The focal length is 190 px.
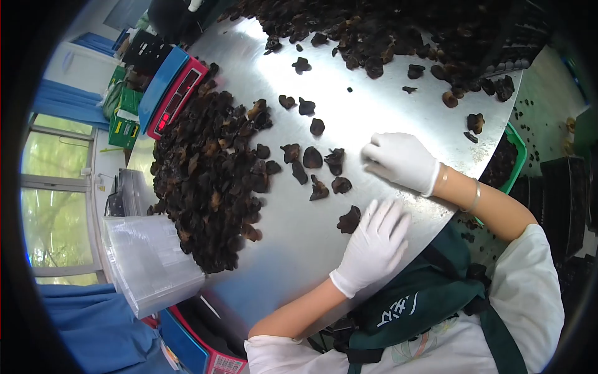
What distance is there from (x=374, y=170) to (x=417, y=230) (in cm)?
12.6

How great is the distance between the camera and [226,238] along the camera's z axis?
0.38 meters

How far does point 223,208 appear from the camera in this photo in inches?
15.11

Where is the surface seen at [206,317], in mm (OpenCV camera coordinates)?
(-317, 377, 408)

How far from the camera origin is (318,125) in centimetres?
33.7

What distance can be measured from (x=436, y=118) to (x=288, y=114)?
0.29m

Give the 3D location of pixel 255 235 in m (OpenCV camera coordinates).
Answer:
(-0.117, 0.092, 0.368)

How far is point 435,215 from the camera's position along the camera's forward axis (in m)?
0.28

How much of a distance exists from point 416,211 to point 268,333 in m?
0.34

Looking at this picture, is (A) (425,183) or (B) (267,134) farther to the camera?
(B) (267,134)

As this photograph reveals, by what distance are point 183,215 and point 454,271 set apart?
62.0 cm

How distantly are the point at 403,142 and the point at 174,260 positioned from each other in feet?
1.82

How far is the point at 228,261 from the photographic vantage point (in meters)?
0.39

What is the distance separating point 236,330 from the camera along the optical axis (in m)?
0.40

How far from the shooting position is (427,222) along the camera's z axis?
11.01 inches

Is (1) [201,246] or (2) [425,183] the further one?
(1) [201,246]

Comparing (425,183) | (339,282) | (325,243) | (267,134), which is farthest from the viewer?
(267,134)

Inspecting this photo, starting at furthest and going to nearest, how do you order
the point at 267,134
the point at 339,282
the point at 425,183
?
the point at 267,134 > the point at 339,282 > the point at 425,183

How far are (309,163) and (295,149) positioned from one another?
37 millimetres

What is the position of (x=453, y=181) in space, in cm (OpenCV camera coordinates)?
(20.9, -1.3, 22.7)

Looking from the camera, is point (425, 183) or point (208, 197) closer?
point (425, 183)

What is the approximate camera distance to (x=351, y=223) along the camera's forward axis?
0.30 m

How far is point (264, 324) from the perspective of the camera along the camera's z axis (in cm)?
28.5
